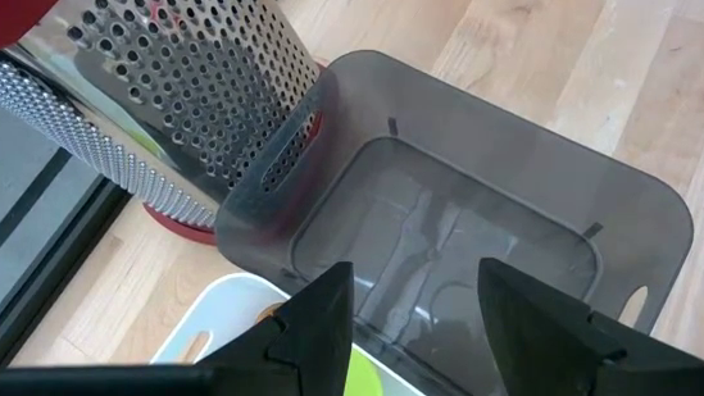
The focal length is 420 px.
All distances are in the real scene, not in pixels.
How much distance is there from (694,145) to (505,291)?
255mm

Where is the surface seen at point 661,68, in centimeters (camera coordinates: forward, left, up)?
(27.4, -21.3, 9.0)

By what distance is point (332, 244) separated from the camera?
0.277 metres

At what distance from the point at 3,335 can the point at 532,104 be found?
1.305 feet

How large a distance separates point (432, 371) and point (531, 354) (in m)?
0.178

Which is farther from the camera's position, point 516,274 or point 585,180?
point 585,180

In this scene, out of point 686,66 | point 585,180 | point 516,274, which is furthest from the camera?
point 686,66

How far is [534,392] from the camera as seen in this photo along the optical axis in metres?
0.075

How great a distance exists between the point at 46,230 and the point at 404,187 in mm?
273

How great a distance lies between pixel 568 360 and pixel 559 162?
6.57 inches

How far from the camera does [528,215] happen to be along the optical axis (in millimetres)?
257

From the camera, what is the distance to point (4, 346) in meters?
0.297

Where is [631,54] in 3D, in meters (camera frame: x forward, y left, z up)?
(0.282, -0.198, 0.102)

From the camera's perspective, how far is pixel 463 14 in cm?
32.3

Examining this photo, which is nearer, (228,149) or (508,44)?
(228,149)

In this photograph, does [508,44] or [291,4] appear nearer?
[508,44]

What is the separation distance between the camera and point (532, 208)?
25.8 centimetres

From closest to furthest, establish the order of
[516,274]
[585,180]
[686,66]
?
1. [516,274]
2. [585,180]
3. [686,66]

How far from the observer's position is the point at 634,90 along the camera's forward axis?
10.71 inches

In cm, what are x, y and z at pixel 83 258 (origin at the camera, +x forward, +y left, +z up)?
(31.6, 19.8, -4.5)

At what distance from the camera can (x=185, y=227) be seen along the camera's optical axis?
11.20 inches

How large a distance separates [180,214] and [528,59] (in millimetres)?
262

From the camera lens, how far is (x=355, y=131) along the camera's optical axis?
294 mm
